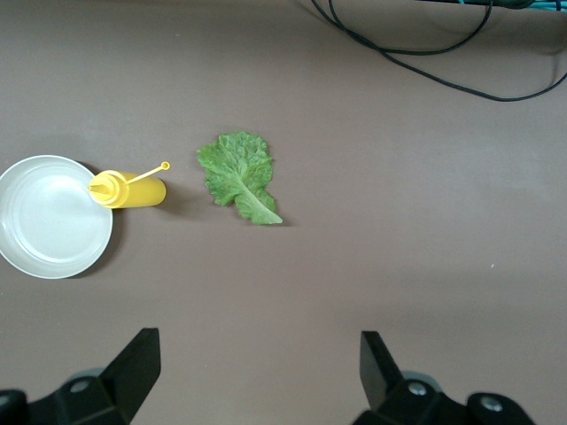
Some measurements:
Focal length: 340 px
Q: Imagine someone sliding the leaf over to the yellow squeeze bottle. Right or left, in the image?
A: left
Q: Would advancing the gripper 200 mm along its pointing direction carry the fingertips beyond the point level with the leaf? (Y/N)
A: N
Q: To move toward the yellow squeeze bottle, should the gripper go up or down in the image?
A: up
